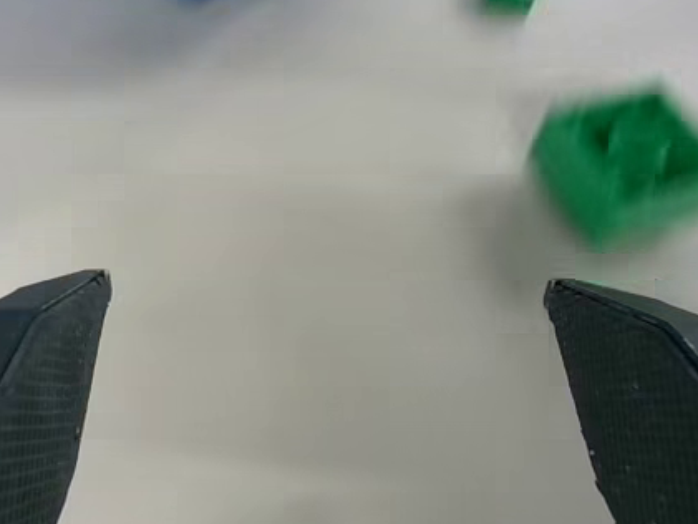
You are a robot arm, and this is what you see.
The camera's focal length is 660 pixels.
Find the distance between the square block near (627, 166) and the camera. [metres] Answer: 0.159 metres
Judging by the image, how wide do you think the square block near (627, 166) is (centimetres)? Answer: 3.8 centimetres
